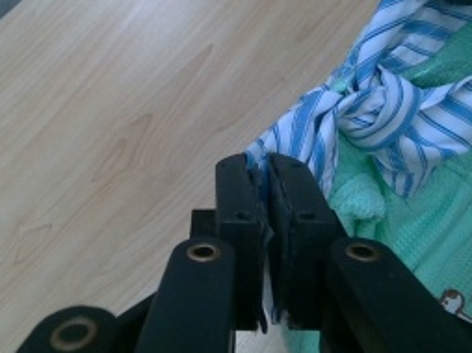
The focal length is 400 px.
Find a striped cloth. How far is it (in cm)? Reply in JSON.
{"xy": [417, 125], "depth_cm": 11.0}
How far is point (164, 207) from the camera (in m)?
0.253
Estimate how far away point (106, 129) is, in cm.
28.5
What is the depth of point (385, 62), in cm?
11.5
